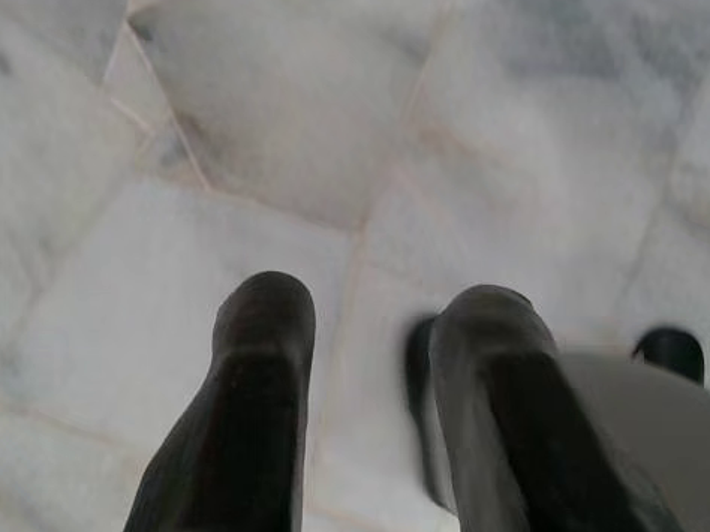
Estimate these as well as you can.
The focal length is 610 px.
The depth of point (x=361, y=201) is 63 cm.
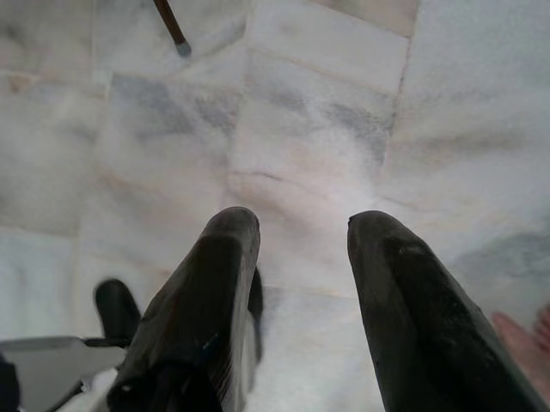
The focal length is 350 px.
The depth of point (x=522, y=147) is 62 cm.
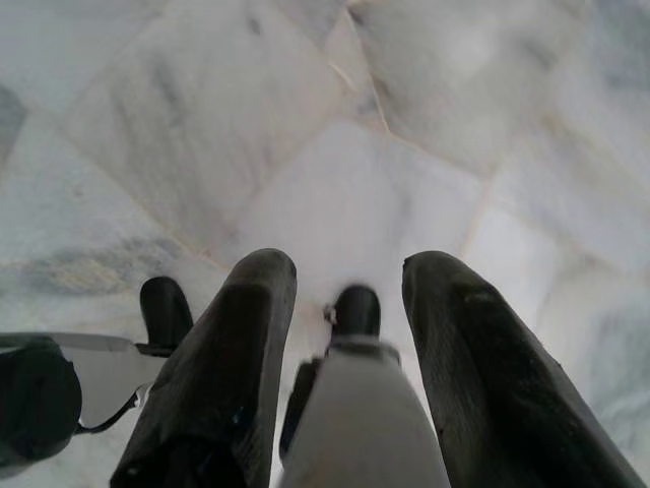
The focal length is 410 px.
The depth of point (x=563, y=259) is 61 cm.
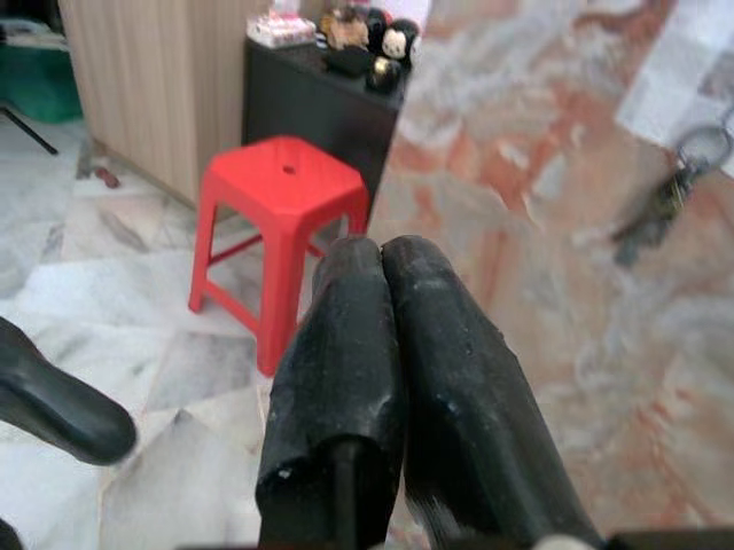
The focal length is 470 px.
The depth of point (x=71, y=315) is 104 cm.
